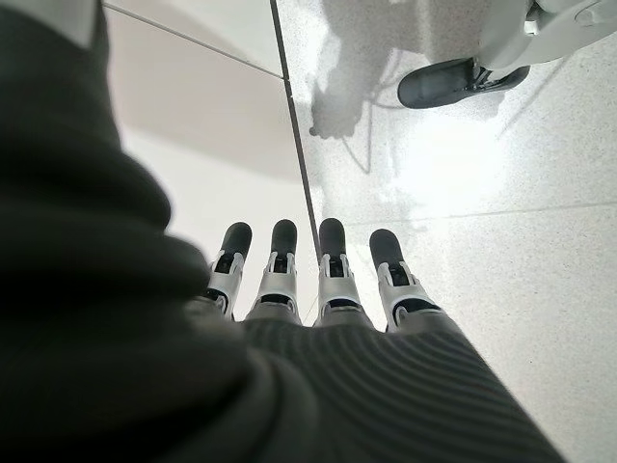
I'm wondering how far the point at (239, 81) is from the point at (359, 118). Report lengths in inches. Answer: 10.3 in.
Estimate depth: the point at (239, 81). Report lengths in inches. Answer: 13.7 in.
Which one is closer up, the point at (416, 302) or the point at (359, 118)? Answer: The point at (416, 302).
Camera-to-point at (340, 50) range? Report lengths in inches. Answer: 19.8 in.
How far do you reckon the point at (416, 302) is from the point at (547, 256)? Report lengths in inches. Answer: 21.9 in.
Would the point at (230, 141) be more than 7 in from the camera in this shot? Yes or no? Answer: Yes.
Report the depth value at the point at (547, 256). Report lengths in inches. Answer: 18.5 in.
